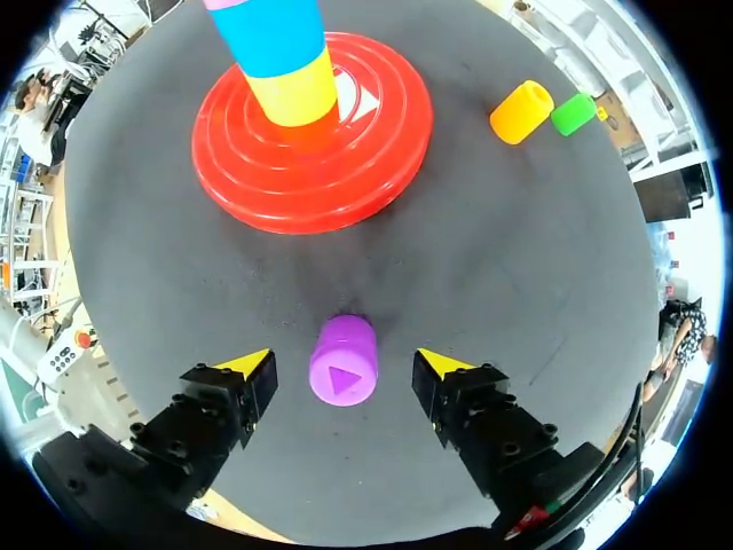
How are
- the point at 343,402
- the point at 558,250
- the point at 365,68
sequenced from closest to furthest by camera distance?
the point at 343,402, the point at 365,68, the point at 558,250

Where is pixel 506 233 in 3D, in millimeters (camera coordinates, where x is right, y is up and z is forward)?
(108, 24, 144)

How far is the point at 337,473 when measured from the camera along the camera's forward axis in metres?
0.151

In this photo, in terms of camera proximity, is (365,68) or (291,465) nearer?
(365,68)

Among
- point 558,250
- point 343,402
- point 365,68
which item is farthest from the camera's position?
point 558,250

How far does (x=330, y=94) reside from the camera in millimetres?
115

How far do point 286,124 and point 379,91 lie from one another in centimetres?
6.1

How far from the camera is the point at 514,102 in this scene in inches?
4.16

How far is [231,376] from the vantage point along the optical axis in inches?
2.81

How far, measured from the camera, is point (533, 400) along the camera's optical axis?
144mm

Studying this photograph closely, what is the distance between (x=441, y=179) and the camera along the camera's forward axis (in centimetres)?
14.5

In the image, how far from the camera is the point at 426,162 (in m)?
0.145

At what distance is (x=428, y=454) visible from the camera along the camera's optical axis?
5.79 inches

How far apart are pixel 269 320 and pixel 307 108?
13.2 cm

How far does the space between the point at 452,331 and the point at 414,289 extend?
0.040 metres

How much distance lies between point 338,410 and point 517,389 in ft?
0.471

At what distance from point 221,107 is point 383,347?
20.2 centimetres

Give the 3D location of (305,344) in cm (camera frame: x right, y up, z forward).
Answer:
(-3.1, -4.9, 15.0)

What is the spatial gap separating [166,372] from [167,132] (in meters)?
0.223

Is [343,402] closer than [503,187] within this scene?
Yes

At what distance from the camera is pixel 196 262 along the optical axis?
152mm

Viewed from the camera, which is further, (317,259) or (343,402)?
(317,259)

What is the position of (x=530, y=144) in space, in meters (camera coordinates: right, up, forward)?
(0.147, 0.102, 0.141)
